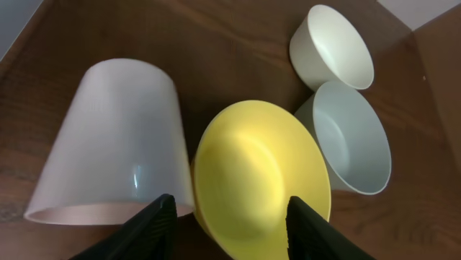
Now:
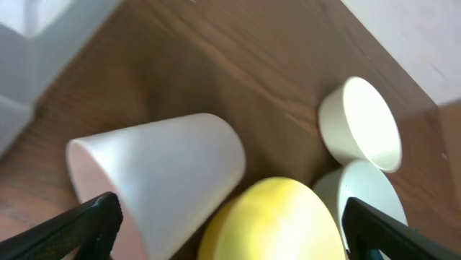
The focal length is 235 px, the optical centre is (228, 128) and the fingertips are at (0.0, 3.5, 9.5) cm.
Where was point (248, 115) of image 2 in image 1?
[217, 58]
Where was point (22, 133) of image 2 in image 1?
out of view
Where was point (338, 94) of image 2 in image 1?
[303, 23]
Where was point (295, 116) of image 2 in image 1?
[266, 55]
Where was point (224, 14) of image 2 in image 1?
out of view
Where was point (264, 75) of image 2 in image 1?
[228, 18]
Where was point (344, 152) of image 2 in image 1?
[318, 79]
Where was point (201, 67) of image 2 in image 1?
[161, 18]
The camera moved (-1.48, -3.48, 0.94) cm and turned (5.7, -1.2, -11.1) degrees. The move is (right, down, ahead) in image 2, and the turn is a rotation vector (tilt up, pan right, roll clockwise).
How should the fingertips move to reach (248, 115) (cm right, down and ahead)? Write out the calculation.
In image 1: (217, 58)
Lens distortion: small
With the camera's turn undone = (217, 58) rotated by (-5.7, 1.2, 11.1) degrees = (233, 82)
Disparity in y = 82 - 115 = -33 px
Pixels from centre = 82 - 128 = -46 px
Depth = (focal length * move down - pixels from centre * move ahead) / disparity = (235 * (-3.48) - (-46) * 0.94) / (-33) = (-817.8 - (-43.24)) / (-33) = -774.56 / (-33) = 23.5 cm
Right of the camera = (x - centre x) * depth / focal length = (248 - 228) * 23.5 / 235 = 2.0 cm
Down from the camera = (y - centre y) * depth / focal length = (115 - 128) * 23.5 / 235 = -1.3 cm
Offset = (right, down, depth) - fingertips = (2.0, -1.3, 23.5) - (0.0, 3.5, 9.5) = (2.0, -4.8, 14.0) cm
Would closing now pinch that exact spot? no
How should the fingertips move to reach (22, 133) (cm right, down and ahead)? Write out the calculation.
In image 1: out of view, so can't triangulate
Depth ≈ 13.5 cm
Right of the camera ≈ -12.0 cm
Down from the camera ≈ 0.3 cm
Offset = (right, down, depth) - fingertips = (-12.0, 0.3, 13.5) - (0.0, 3.5, 9.5) = (-12.0, -3.2, 4.0) cm
Would closing now pinch that exact spot? no
